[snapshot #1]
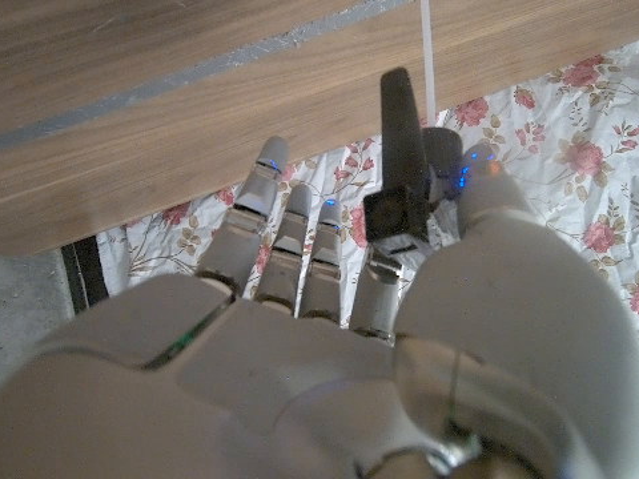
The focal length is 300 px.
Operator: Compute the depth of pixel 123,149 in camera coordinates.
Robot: about 38.6 centimetres
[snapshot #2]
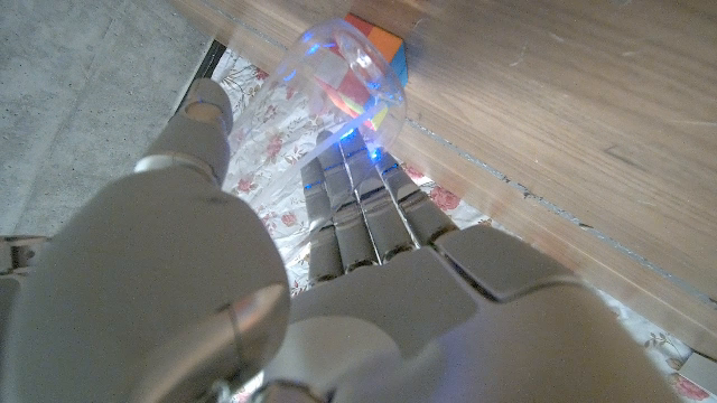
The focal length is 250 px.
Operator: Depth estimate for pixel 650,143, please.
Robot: about 12.3 centimetres
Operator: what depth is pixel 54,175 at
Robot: about 65.9 centimetres
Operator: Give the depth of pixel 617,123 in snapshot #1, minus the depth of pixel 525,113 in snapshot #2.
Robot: 29.4 centimetres
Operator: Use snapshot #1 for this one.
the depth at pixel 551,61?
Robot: about 47.3 centimetres
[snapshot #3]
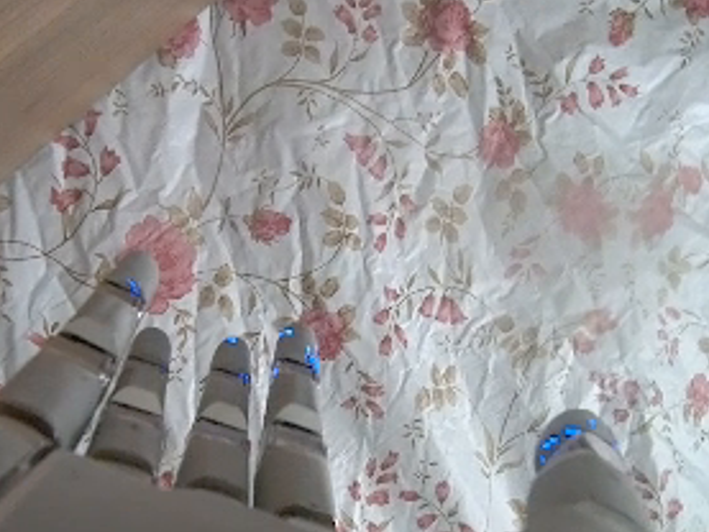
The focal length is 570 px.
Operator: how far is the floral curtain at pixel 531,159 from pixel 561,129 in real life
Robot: about 4.5 centimetres
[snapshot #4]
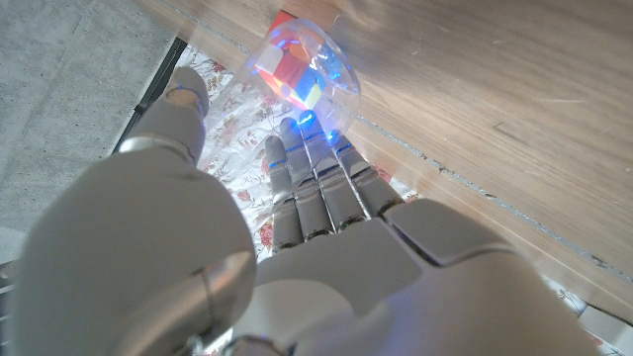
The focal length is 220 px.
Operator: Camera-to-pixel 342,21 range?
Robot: about 15.3 centimetres
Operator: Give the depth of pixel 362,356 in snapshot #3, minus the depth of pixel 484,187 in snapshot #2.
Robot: 25.0 centimetres
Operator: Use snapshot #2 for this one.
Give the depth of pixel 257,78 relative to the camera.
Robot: about 70.1 centimetres
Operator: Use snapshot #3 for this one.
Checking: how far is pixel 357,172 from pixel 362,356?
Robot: about 17.7 centimetres
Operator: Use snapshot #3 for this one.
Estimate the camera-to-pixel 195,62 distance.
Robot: about 58.3 centimetres
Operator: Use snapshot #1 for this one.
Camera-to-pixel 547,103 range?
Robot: about 49.6 centimetres
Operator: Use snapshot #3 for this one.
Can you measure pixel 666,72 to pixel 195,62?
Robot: about 52.2 centimetres
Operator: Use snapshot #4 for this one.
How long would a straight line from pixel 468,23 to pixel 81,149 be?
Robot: about 105.2 centimetres
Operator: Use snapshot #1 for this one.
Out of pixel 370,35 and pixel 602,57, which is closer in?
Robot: pixel 370,35
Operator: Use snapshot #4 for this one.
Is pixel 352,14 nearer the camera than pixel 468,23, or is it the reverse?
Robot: pixel 468,23
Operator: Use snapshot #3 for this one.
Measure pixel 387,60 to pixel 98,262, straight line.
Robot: about 35.1 centimetres
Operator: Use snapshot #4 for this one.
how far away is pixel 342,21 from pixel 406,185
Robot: about 44.2 centimetres
